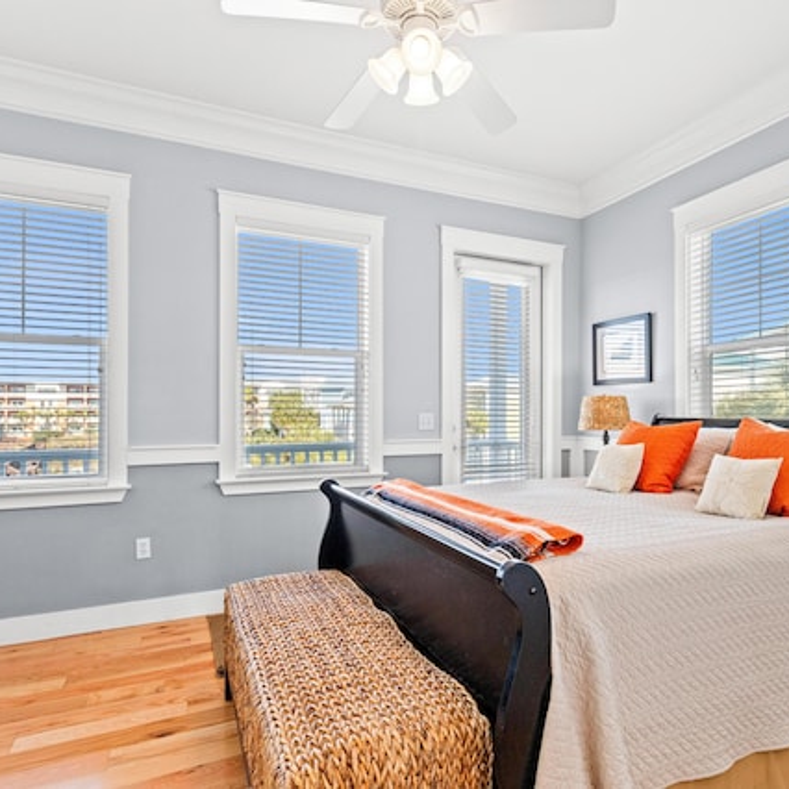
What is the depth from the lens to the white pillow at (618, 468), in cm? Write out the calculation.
Edge pixels: (586, 486), (644, 445)
True size parallel to the image plane ≈ 36.1 cm
Apparent size = √((644 − 586)² + (486 − 445)²) = 71 px
Focal length ≈ 570 px
Depth = focal length × true size ÷ apparent size = 570 × 36.1 ÷ 71 = 289.8 cm
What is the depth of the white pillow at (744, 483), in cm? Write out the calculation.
Edge pixels: (696, 510), (781, 459)
True size parallel to the image plane ≈ 39.1 cm
Apparent size = √((781 − 696)² + (510 − 459)²) = 99 px
Depth = focal length × true size ÷ apparent size = 570 × 39.1 ÷ 99 = 225.1 cm
